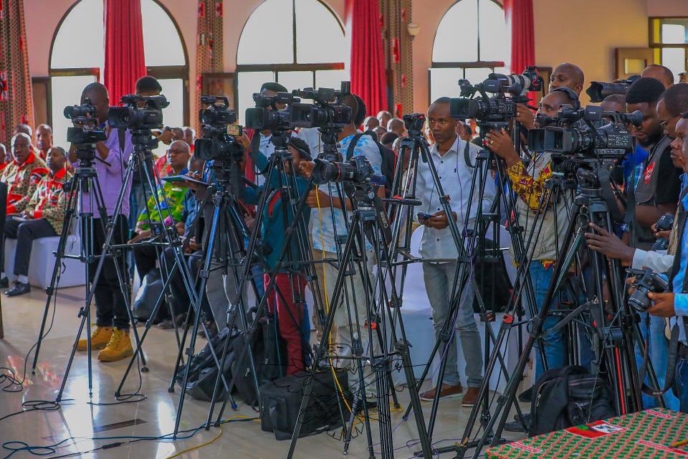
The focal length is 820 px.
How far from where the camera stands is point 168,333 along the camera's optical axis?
574 cm

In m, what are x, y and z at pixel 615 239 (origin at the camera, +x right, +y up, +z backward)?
(0.86, -0.03, -2.62)

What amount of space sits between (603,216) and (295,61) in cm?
1041

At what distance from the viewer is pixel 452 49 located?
537 inches

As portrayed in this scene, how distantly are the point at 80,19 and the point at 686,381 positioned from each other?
34.9ft

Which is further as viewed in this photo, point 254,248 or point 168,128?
point 168,128

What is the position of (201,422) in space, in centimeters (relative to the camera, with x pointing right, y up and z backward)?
(-67, -90, -384)

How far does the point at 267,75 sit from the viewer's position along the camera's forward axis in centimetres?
1251

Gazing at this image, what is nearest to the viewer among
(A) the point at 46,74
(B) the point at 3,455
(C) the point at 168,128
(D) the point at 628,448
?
(D) the point at 628,448

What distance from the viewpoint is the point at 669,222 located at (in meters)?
2.81

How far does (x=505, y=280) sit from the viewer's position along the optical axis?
4082 millimetres

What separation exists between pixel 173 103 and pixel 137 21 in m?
1.37

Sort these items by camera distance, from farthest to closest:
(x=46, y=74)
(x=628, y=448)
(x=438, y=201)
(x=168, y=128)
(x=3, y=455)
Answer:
(x=46, y=74) → (x=168, y=128) → (x=438, y=201) → (x=3, y=455) → (x=628, y=448)

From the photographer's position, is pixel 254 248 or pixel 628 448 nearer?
pixel 628 448

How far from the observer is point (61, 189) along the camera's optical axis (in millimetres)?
7730

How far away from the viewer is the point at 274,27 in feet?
41.1

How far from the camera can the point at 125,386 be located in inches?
175

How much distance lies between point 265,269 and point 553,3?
11306mm

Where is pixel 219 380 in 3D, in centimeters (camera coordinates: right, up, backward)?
(-58, -70, -381)

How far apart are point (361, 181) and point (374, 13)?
9832 millimetres

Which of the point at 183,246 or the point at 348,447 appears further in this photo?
the point at 183,246

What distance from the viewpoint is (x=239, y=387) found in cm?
409

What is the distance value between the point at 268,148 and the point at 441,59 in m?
9.55
